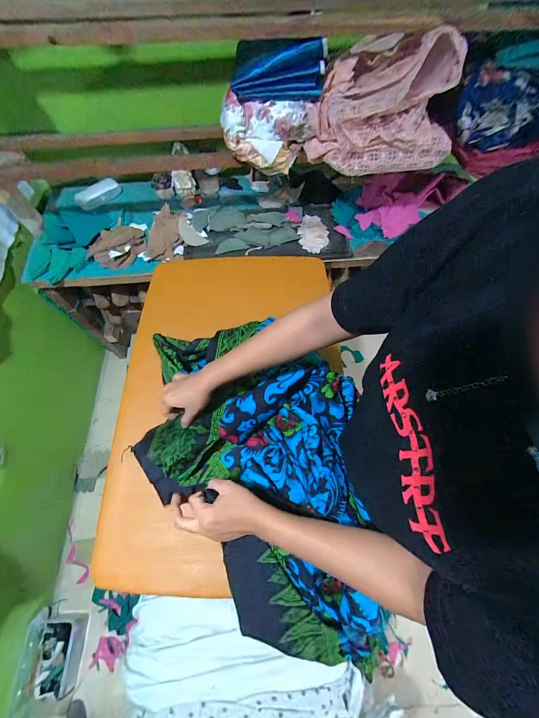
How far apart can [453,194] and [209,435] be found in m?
1.03

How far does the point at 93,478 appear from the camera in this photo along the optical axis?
1235 mm

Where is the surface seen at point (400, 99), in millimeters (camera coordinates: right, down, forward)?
(272, -539, 605)

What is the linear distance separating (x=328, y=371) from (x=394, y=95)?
586 mm

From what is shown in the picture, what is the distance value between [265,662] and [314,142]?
1.07 meters

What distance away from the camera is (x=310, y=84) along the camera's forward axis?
60.7cm

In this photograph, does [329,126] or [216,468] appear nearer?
[216,468]

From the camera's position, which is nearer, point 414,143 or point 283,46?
point 283,46

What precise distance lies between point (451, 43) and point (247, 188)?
0.65m

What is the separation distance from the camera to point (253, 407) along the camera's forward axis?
52.4cm

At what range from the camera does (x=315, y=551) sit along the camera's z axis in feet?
1.18

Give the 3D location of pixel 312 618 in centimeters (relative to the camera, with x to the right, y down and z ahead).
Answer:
(6.4, 38.7, 43.6)

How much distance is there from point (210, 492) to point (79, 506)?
3.746 feet

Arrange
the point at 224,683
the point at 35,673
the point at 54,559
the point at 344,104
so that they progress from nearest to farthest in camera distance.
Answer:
the point at 224,683 → the point at 344,104 → the point at 35,673 → the point at 54,559

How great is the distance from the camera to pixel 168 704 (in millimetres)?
498

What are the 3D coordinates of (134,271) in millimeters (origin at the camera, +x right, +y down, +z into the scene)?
(-429, -278, 929)

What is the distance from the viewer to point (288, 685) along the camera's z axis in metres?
0.51

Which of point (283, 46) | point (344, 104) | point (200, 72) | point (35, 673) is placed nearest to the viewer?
point (283, 46)

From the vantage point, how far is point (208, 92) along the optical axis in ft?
3.04

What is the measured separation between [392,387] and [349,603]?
0.36m

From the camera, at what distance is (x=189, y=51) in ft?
2.31

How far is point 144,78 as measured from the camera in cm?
81.9

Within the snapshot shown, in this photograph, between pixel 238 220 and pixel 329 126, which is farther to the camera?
pixel 238 220
